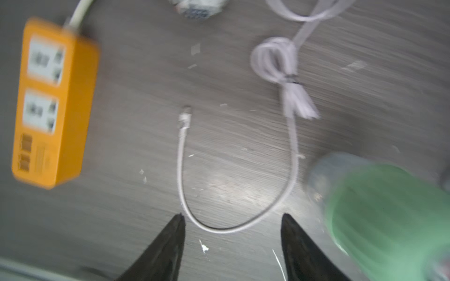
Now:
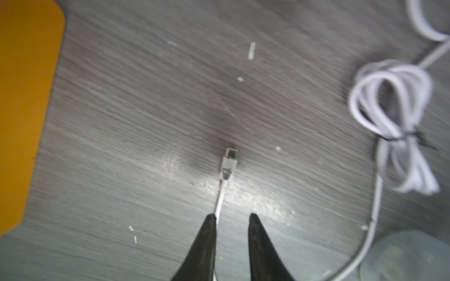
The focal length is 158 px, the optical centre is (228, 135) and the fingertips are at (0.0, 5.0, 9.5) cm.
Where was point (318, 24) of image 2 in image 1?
[232, 27]
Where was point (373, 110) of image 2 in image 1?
[269, 68]
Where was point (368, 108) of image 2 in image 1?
[267, 67]
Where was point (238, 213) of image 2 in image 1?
[208, 153]
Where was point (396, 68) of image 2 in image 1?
[271, 40]
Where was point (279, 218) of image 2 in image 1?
[236, 154]
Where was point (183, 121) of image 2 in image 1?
[165, 95]
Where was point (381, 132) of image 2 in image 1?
[279, 81]
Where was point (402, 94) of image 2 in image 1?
[281, 55]
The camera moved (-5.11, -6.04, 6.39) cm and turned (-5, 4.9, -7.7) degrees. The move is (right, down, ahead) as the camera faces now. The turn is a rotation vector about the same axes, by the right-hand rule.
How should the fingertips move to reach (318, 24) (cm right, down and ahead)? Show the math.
Match in image 1: (232, 27)
Lens distortion: small
Without the rotation = (232, 27) rotated by (5, -4.9, 7.7) degrees = (235, 7)
Shift in x = 235 - 318 = -83 px
Pixels from centre = 235 - 228 = 7 px
Depth = (focal length · move right - pixels from centre · move ahead) / shift = (158 · (-5.11) - 7 · 6.39) / (-83) = (-807.38 - 44.73) / (-83) = -852.11 / (-83) = 10.3 cm
Right of the camera ≈ 5.8 cm
Down from the camera ≈ -6.8 cm
From the fingertips = (right, down, depth) - fingertips = (5.8, -6.8, 10.3) - (0.0, 5.0, 9.5) = (5.8, -11.8, 0.8) cm
Is that point where the fingertips would close? no
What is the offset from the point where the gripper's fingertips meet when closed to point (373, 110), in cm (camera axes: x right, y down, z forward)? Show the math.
Match in image 1: (269, 68)
Lens distortion: small
Without the rotation = (269, 68) rotated by (5, -4.9, 7.7) degrees = (266, 58)
Shift in x = 266 - 373 = -107 px
Pixels from centre = 266 - 228 = 38 px
Depth = (focal length · move right - pixels from centre · move ahead) / shift = (158 · (-5.11) - 38 · 6.39) / (-107) = (-807.38 - 242.82) / (-107) = -1050.2 / (-107) = 9.8 cm
Right of the camera = (x - centre x) · depth / focal length = (373 - 228) · 9.8 / 158 = 9.0 cm
Down from the camera = (y - centre y) · depth / focal length = (110 - 135) · 9.8 / 158 = -1.6 cm
From the fingertips = (right, down, depth) - fingertips = (9.0, -1.6, 9.8) - (0.0, 5.0, 9.5) = (9.0, -6.6, 0.3) cm
Is that point where the fingertips would close? no
